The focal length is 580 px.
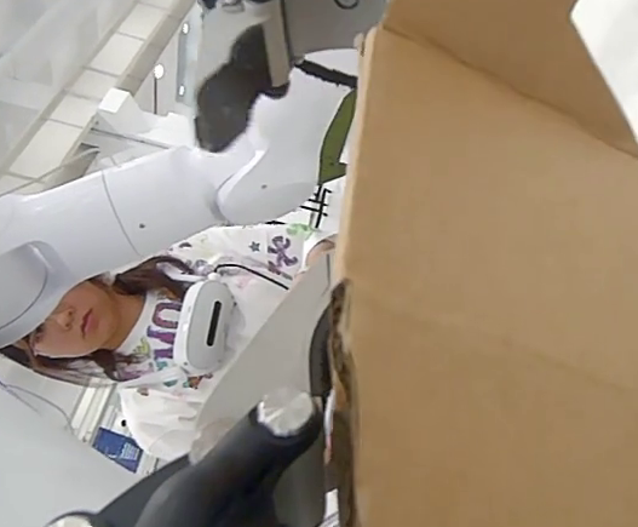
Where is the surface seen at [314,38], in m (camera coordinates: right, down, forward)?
(-0.002, -0.079, 0.198)

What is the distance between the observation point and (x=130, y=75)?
18.789ft

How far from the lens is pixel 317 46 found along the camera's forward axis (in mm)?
200

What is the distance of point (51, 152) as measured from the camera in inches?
210.71

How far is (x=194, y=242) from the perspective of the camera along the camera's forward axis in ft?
3.491

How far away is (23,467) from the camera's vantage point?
1.359ft

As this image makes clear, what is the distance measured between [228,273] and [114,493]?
59.5 centimetres

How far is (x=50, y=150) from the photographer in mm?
5361

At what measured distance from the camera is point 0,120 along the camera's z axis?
5.214 m

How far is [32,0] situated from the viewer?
5.252 m

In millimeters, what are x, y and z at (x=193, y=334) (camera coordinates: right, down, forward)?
(-198, 108, 951)

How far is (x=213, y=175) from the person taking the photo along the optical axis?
534 mm

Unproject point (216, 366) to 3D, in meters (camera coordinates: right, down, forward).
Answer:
(-0.163, 0.160, 0.959)
